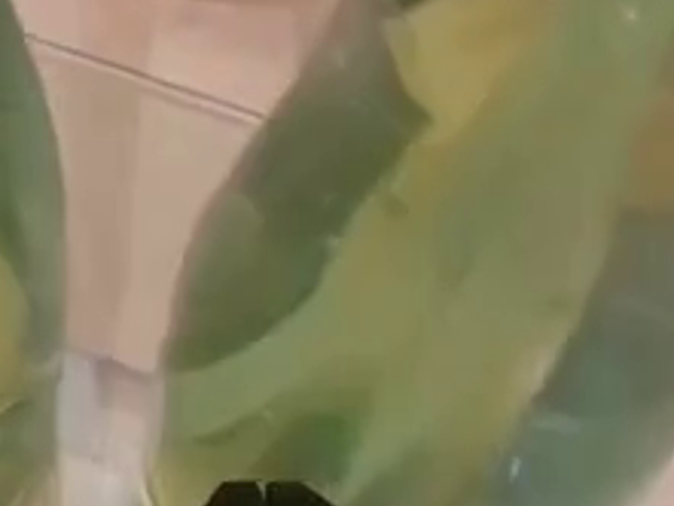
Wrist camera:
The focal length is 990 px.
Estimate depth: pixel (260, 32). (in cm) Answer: 37.2
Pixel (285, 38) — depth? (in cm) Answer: 37.2
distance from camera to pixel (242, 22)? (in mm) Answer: 373
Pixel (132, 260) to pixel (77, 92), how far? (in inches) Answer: 2.8
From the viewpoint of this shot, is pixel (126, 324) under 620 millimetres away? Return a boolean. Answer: True
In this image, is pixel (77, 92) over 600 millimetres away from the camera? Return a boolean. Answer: False
